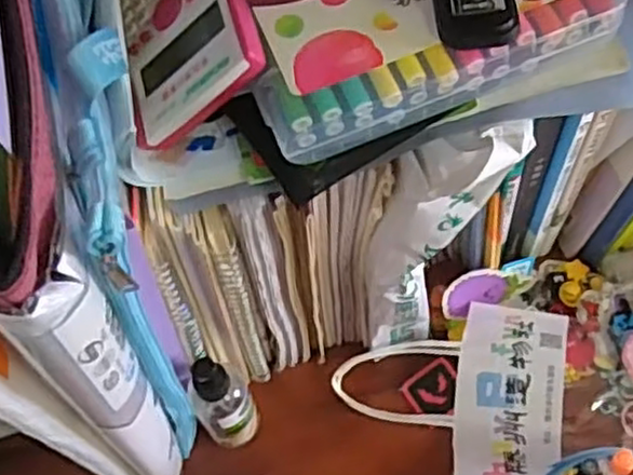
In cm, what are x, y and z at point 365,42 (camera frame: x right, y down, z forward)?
(2.4, -9.4, 36.0)

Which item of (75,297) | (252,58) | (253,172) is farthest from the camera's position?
(253,172)

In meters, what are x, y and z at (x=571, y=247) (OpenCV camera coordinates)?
(0.223, 0.009, 0.639)

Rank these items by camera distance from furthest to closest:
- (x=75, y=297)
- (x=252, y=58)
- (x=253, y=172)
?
(x=253, y=172), (x=252, y=58), (x=75, y=297)

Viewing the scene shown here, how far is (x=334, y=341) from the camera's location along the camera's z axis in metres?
0.625

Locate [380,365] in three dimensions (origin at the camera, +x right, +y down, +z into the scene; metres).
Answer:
(0.053, 0.103, 0.614)

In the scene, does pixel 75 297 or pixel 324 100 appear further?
pixel 324 100

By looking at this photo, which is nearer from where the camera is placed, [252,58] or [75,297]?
[75,297]

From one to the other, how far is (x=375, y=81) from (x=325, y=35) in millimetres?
34

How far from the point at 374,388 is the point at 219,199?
27.1 cm

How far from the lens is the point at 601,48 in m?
0.380

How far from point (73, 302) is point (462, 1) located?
0.218 metres

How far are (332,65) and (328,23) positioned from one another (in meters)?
0.024

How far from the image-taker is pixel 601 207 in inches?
22.87

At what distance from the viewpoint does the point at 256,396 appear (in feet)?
1.995

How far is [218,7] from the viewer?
371 millimetres

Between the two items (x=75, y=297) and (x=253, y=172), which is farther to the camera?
(x=253, y=172)

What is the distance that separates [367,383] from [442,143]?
28.3 centimetres

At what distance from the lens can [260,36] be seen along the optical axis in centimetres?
36.8

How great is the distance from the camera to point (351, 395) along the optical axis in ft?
1.982

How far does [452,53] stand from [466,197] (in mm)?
87

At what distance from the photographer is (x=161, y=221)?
39.8 cm

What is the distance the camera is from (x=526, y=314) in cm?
59.1
